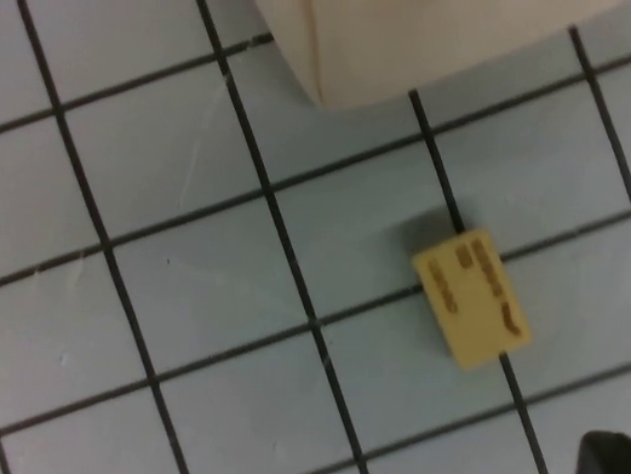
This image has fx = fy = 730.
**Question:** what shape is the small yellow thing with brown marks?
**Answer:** It's a rectangular block.

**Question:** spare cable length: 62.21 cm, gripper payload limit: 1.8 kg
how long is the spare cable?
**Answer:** The spare cable is 62.21 cm long.

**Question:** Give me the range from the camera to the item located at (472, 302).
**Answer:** About 20.5 centimetres.

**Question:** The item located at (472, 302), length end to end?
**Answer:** About 3.6 centimetres.

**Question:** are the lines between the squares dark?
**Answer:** Yes, they're dark.

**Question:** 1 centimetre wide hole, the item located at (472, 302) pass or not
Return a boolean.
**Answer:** False

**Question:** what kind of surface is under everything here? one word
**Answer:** Tiles

